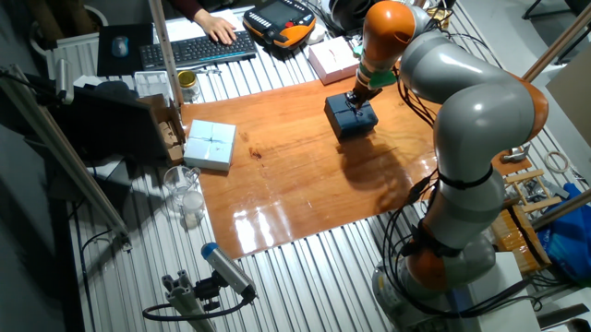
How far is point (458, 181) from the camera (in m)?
0.83
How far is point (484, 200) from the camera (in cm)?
84.4
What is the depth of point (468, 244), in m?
0.92
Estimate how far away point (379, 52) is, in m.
1.08
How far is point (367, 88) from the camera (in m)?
1.26
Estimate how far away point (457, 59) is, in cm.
86.6
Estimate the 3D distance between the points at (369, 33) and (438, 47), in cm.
21.8
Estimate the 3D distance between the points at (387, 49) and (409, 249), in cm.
49.7
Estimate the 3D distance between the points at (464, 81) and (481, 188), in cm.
22.1
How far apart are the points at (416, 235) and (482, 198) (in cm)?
19.1
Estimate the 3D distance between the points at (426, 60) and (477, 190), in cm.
29.1
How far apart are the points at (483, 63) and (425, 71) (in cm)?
11.4
